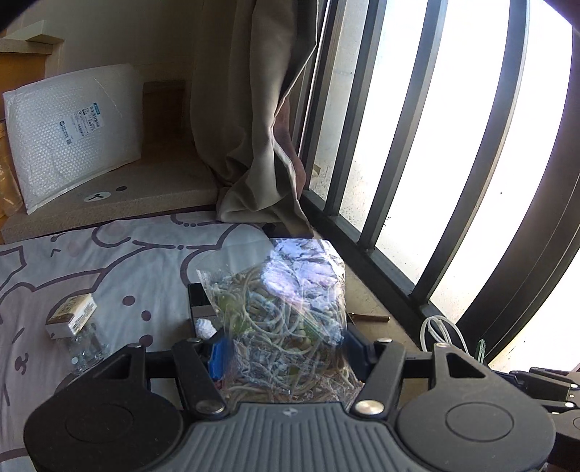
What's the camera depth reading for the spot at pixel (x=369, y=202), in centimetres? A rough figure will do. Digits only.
50

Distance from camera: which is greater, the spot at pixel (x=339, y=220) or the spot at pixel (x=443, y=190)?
spot at pixel (x=339, y=220)

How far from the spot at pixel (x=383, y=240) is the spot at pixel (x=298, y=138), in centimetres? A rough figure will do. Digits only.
33

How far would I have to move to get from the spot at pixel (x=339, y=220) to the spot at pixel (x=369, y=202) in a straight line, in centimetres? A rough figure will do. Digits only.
9

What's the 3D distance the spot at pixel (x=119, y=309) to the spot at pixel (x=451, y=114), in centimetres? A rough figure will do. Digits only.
57

